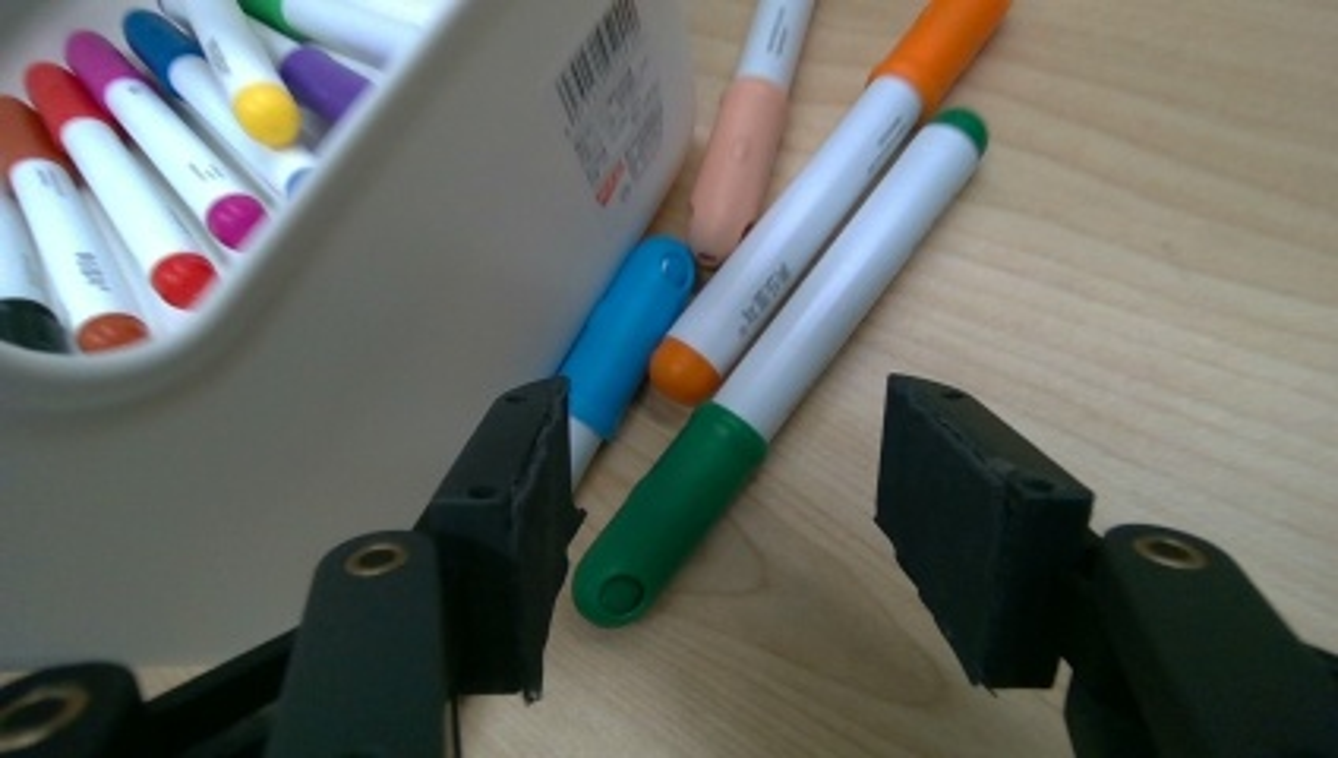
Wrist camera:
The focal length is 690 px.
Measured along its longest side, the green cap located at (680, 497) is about 47mm.
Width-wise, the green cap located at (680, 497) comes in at 15mm.
